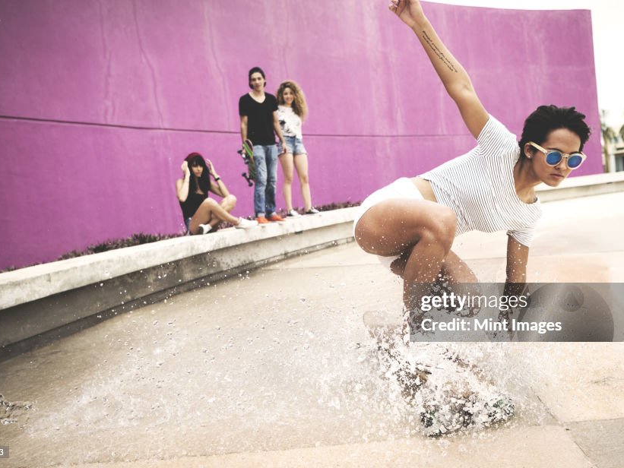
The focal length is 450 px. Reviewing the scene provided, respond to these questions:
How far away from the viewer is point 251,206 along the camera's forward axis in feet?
24.1

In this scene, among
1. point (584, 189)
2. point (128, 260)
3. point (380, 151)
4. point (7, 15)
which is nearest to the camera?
point (128, 260)

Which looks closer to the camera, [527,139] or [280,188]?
[527,139]

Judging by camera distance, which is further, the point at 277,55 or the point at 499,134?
the point at 277,55

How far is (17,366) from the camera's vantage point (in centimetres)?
260

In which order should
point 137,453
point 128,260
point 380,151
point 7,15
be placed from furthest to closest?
1. point 380,151
2. point 7,15
3. point 128,260
4. point 137,453

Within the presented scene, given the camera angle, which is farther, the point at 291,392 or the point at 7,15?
the point at 7,15

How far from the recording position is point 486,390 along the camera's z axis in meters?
1.62

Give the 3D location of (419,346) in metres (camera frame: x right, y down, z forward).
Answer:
(0.47, 0.49, 1.93)

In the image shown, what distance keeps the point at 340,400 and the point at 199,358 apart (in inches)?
38.3

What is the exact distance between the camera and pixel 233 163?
705 cm

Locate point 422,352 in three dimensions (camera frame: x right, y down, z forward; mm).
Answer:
(470, 499, 1888)

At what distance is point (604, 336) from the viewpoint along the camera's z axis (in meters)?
2.15

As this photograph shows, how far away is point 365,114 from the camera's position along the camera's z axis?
368 inches

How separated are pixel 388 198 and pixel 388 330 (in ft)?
2.11

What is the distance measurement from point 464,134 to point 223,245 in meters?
8.61

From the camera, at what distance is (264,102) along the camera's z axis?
5.33 meters

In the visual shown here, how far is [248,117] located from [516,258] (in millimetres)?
3778

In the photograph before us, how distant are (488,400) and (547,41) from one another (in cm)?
1381

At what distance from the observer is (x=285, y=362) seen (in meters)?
2.28

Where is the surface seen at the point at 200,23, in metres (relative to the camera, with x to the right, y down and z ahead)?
(-1.62, -3.06, 6.67)

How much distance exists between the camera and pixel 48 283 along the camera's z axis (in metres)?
2.93

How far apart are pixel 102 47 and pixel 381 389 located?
5.42 m
